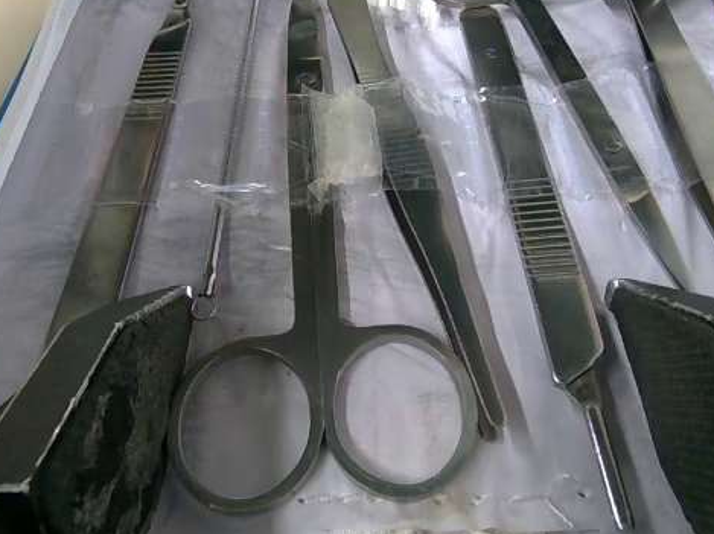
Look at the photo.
| depth difference (the point at 486,122 farther than the point at 525,513) (cm) | 4.5 |
| the point at 524,181 observed depth (cm) | 11.8 |
| the point at 309,478 distance from the point at 96,359 (cm) | 3.7 |
| the point at 184,280 / the point at 524,181 distance (cm) | 6.8 |
| the point at 184,280 vs the point at 96,359 nearer camera | point at 96,359 |
| range to the point at 366,274 (cm) | 10.7 |
